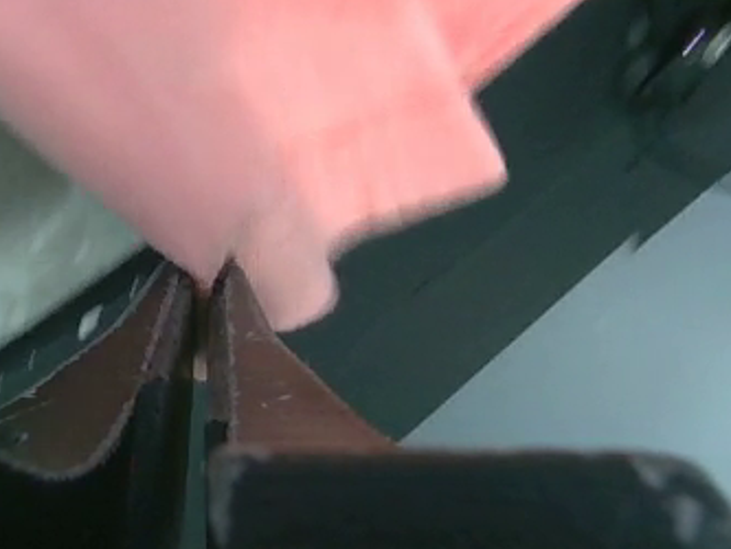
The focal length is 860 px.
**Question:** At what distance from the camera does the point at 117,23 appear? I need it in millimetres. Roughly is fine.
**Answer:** I'd estimate 169 mm.

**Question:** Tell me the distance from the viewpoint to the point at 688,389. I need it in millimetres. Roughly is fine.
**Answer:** It's roughly 430 mm from the lens.

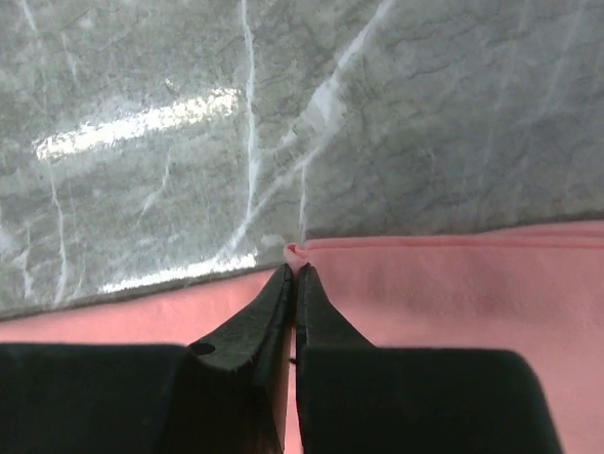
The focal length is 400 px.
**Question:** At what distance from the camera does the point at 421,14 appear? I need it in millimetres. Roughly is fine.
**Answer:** I'd estimate 131 mm.

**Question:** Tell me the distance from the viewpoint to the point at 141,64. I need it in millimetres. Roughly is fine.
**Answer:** It's roughly 141 mm from the lens.

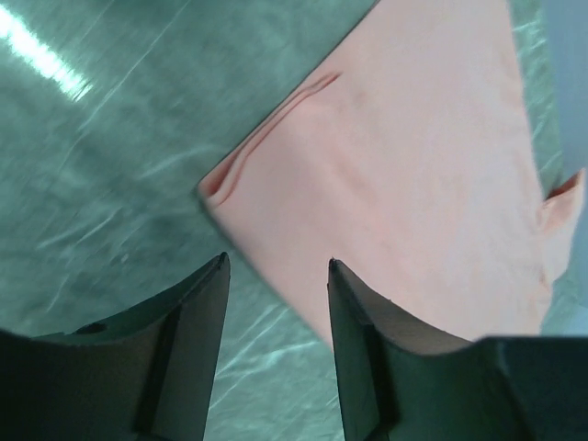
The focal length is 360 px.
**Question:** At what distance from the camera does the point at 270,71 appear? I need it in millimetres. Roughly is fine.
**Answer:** I'd estimate 214 mm.

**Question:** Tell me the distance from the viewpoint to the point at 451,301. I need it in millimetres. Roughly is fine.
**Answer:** It's roughly 426 mm from the lens.

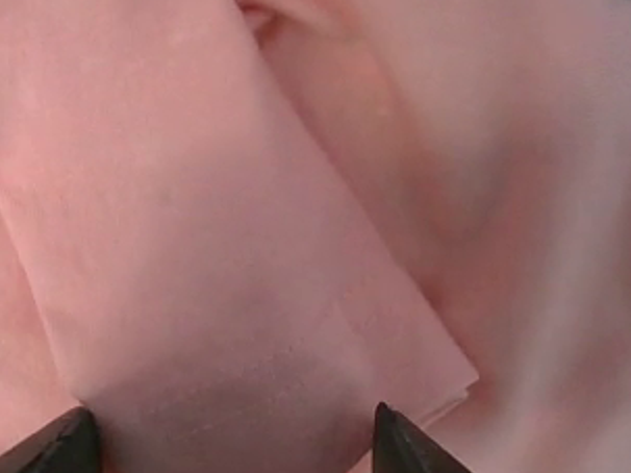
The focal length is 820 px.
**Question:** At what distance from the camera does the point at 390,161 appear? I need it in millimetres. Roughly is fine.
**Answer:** I'd estimate 167 mm.

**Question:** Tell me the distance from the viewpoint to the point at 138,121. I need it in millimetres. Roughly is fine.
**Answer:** It's roughly 142 mm from the lens.

